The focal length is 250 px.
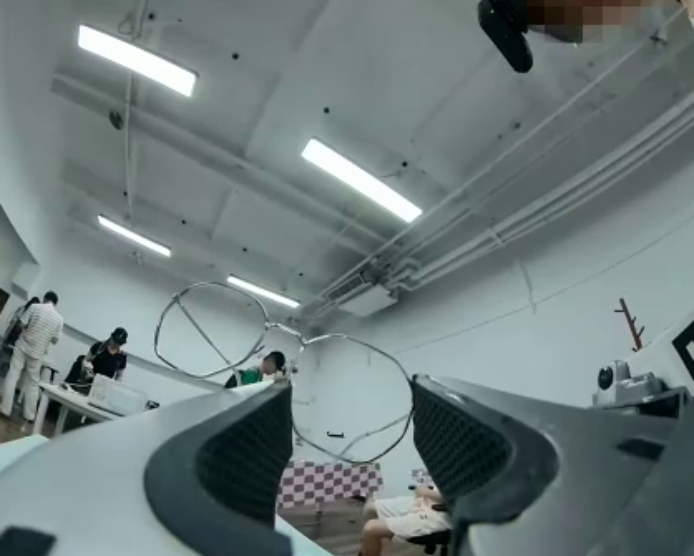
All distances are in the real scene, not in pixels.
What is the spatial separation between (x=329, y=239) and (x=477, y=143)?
2.29 meters

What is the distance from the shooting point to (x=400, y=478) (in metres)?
2.54

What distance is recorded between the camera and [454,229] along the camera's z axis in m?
3.21

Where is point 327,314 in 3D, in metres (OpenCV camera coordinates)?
(-0.368, 0.709, 4.810)

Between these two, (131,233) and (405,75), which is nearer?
(405,75)

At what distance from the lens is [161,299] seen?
389.0 cm

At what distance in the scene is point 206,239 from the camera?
12.517 ft

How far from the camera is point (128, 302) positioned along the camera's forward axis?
3526 mm

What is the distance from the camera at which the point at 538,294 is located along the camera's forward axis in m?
2.31

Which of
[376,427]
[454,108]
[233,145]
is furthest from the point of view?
[376,427]

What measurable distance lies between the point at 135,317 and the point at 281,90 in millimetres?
4180

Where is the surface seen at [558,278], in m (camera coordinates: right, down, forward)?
(2.222, 0.034, 2.181)

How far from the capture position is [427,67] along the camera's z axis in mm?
1823

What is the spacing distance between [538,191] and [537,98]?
3.721 ft

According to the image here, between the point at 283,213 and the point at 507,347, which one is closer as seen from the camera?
the point at 507,347

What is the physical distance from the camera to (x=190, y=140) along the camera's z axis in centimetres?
236.1

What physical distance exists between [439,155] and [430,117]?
457 millimetres
